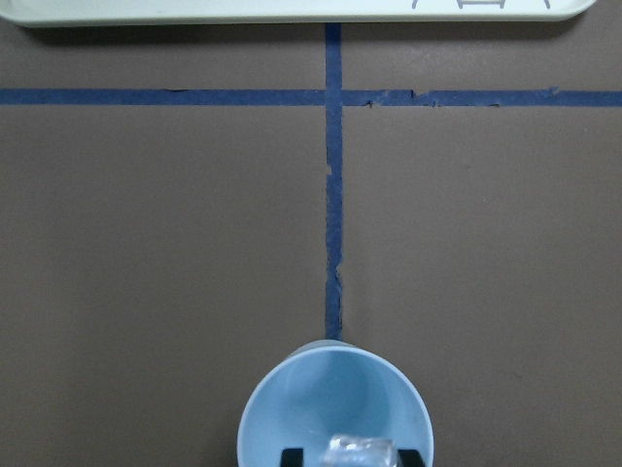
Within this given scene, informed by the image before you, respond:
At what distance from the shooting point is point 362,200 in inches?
10.50

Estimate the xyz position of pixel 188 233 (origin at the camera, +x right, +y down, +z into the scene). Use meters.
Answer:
(-0.073, 0.001, 0.265)

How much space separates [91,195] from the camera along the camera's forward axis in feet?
0.873

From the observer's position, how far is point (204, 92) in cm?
27.1

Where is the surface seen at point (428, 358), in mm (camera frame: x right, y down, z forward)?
(67, 73, 260)

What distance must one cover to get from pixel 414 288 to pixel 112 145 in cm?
19.8

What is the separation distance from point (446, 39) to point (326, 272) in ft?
0.525

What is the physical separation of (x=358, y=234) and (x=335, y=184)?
0.033 m

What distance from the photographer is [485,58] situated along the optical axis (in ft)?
0.897

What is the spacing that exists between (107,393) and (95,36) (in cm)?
21.3

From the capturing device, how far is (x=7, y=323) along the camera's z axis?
260mm

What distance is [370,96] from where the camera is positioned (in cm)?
27.1

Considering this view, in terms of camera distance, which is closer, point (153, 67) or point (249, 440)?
point (249, 440)

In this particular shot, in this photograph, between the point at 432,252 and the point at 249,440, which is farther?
the point at 432,252

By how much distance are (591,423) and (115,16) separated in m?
0.365

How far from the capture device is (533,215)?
10.49 inches

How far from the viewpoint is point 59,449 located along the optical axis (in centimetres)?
25.5

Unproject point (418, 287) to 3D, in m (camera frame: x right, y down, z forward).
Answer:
(0.062, 0.032, 0.263)

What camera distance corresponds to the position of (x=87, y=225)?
0.265 m

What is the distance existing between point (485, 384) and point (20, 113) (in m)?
0.318
